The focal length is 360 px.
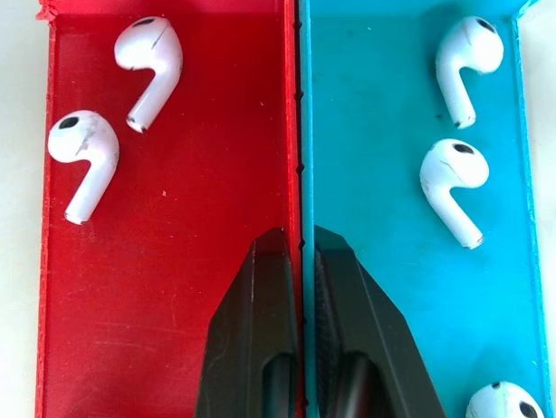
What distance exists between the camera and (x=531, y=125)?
0.165 m

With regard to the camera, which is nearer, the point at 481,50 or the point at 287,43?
the point at 287,43

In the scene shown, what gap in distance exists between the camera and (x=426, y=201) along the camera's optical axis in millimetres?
143

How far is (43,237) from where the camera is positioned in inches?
6.26

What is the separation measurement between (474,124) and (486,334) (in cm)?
8.5

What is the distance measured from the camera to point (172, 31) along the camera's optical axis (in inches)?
5.60

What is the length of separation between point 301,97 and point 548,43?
15.3 centimetres

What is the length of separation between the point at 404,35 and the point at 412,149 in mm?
51

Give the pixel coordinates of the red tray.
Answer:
(199, 172)

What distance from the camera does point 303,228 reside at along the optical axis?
8.0 centimetres

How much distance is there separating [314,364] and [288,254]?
24mm

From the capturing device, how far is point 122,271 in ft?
0.455

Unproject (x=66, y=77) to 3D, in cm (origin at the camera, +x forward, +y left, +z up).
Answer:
(15.0, 9.0, 5.6)

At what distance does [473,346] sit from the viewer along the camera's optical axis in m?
0.138

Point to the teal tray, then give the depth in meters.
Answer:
(379, 219), 0.142 meters

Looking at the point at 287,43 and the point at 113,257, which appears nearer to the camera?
the point at 287,43

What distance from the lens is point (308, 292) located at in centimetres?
7.7

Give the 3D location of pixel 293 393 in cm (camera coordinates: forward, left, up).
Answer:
(6.4, -0.3, -3.3)
